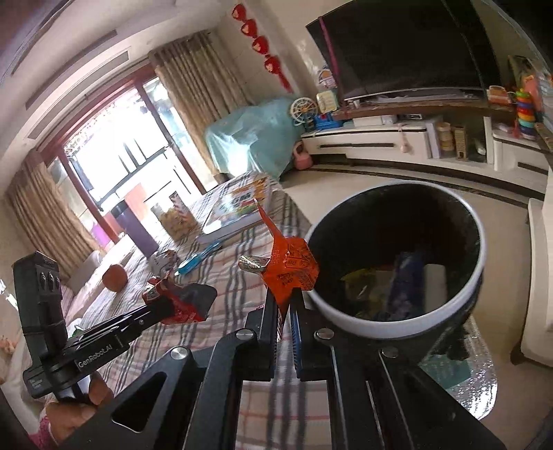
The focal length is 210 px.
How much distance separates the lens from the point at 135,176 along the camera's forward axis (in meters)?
3.149

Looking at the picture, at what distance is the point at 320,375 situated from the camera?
6.6cm

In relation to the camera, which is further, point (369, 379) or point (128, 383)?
point (128, 383)

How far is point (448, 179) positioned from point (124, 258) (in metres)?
2.223

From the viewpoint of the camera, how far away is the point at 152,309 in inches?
6.17

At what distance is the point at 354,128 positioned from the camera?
1.302 meters

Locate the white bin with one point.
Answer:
(380, 322)

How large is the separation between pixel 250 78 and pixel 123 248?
247.0 cm

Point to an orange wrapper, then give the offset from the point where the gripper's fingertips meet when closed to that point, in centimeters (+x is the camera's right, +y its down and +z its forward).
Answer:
(290, 270), offset (0.4, -1.8, -1.2)

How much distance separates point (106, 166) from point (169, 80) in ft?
7.124

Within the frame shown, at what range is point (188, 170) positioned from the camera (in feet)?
8.044

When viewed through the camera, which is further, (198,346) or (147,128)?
(147,128)

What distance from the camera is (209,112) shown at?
220.4 centimetres

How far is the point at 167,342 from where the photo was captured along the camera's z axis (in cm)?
25.5

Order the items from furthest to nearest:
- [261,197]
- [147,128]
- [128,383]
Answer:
[147,128]
[261,197]
[128,383]

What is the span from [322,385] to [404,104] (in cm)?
136.2

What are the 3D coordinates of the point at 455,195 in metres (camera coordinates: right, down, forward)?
(0.198, -0.049, 0.178)

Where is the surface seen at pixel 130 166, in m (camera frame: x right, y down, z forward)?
(-2.761, -1.315, 3.043)

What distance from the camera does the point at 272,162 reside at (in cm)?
177.9

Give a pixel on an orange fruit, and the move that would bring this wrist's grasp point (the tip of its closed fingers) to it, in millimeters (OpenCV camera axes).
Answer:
(116, 277), offset (-509, 84, 376)
